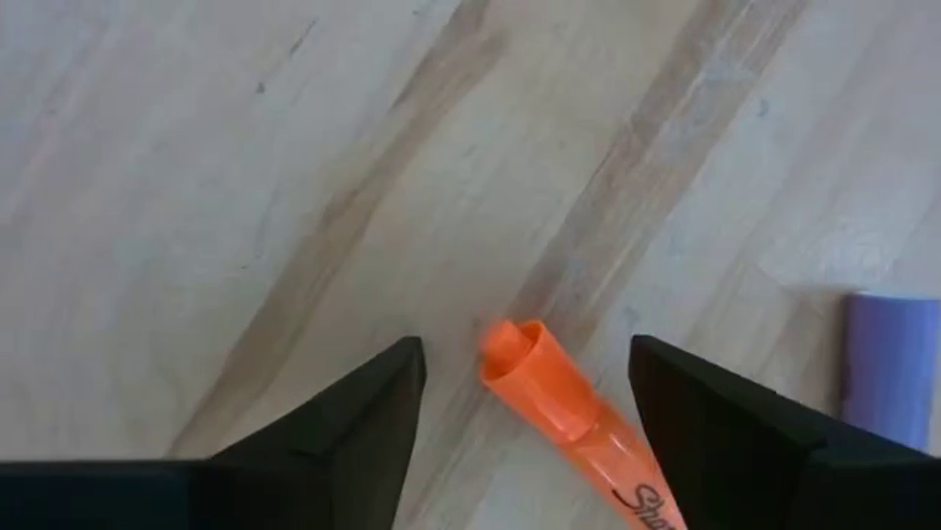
If the orange marker near [566, 412] tows the purple marker near [890, 367] behind it, which way is the pair heading in the image, left or right?
=> Left
Is the strip of image to the left of the purple marker near [890, 367] wider than the strip to its right?
=> Yes
